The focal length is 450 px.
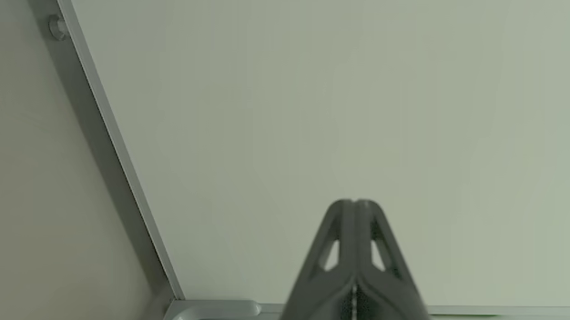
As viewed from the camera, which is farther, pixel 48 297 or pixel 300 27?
pixel 48 297

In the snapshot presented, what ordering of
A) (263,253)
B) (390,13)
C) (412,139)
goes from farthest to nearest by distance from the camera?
(263,253) → (412,139) → (390,13)

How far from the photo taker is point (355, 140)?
641mm

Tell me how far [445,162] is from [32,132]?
571mm

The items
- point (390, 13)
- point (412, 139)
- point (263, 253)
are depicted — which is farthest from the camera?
point (263, 253)

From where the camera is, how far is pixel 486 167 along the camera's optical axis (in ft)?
2.029

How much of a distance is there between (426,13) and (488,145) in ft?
0.673

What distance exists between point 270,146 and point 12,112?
0.335 m

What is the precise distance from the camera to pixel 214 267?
838mm

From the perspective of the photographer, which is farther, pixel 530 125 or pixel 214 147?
pixel 214 147

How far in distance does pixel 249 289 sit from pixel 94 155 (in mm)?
362

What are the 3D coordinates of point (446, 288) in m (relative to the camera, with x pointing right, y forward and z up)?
(0.291, 0.765, -0.232)

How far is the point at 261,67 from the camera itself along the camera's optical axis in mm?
611

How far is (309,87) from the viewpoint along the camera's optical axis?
614 millimetres

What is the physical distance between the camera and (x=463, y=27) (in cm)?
52.6

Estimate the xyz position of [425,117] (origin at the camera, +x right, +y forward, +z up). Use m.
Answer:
(0.193, 0.598, 0.058)

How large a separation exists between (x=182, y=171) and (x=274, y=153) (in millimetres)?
156

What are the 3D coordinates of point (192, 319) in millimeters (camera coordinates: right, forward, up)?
(-183, 907, -322)

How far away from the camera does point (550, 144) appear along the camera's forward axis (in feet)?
1.882

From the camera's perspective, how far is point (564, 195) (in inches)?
24.03

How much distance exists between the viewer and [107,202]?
796 mm

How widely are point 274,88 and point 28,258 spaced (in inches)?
15.67

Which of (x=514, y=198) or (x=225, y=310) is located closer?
(x=514, y=198)
